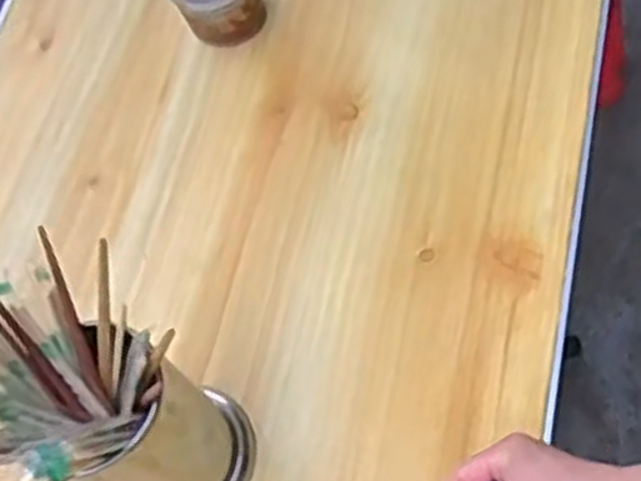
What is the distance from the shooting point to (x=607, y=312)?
55.81 inches

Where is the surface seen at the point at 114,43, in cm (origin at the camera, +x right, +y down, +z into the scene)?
(-18.9, -18.6, 93.8)

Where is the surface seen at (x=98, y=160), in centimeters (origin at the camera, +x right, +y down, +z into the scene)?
(-19.2, -6.9, 87.5)

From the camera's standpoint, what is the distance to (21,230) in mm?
847

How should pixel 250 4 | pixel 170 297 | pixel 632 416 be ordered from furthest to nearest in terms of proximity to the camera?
pixel 632 416 > pixel 250 4 > pixel 170 297

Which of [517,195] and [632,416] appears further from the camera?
[632,416]

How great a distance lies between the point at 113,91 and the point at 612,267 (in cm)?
87.3

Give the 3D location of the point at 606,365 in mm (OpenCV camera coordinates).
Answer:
(441, 194, 1361)

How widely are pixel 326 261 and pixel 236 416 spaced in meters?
0.145

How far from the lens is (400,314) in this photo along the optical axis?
739 millimetres

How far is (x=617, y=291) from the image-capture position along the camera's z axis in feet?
4.705

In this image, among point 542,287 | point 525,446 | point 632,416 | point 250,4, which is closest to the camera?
point 525,446

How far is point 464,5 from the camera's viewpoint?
874 millimetres

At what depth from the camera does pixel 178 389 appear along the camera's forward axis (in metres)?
0.613

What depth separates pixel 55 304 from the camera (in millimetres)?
586

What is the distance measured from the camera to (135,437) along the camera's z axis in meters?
0.567

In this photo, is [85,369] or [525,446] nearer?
[525,446]

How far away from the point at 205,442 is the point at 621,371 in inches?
35.18

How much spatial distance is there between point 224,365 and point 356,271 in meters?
0.129

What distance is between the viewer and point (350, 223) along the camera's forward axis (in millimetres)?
783

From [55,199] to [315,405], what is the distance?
308 millimetres

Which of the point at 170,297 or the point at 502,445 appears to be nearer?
the point at 502,445

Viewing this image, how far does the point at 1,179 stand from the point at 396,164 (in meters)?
0.351
